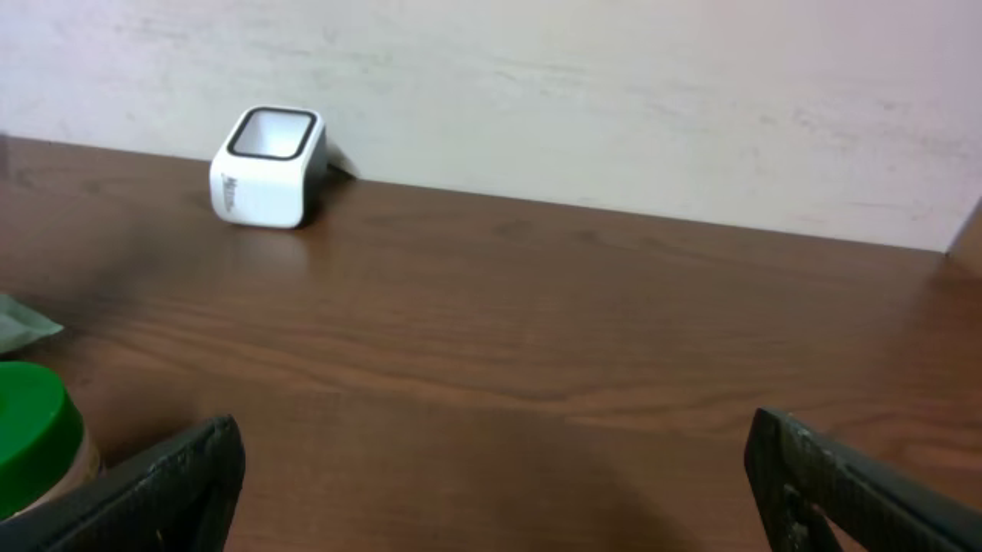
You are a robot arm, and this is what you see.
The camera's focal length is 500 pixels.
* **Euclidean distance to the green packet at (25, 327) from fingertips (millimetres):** 368
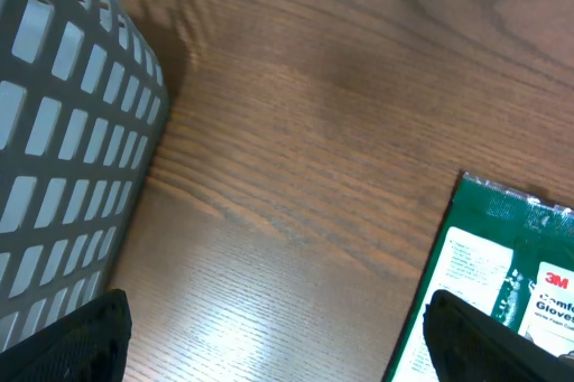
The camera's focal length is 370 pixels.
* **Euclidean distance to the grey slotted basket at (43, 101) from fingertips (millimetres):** 135
